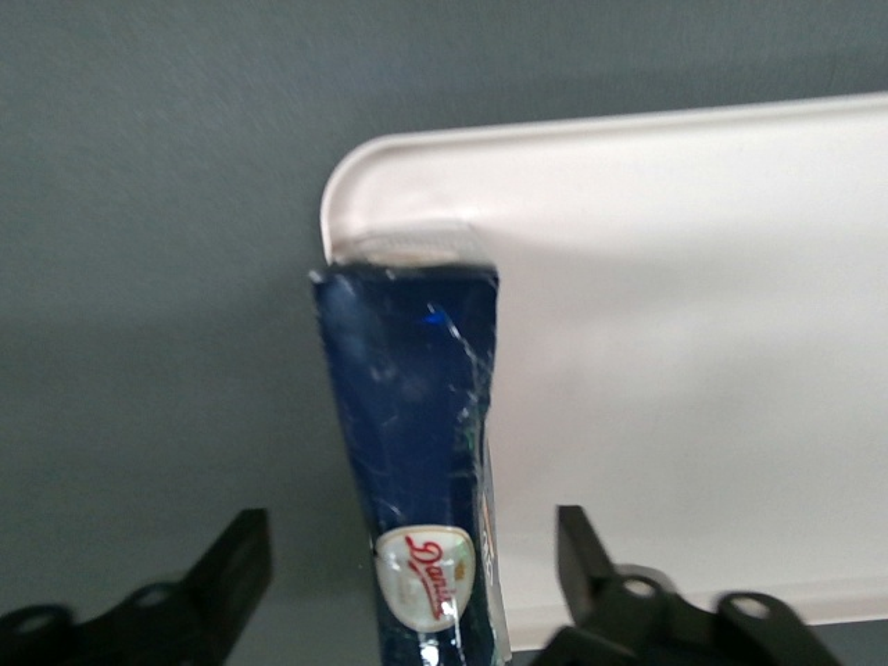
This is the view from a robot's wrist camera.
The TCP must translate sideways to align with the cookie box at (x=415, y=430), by 0.003 m right.
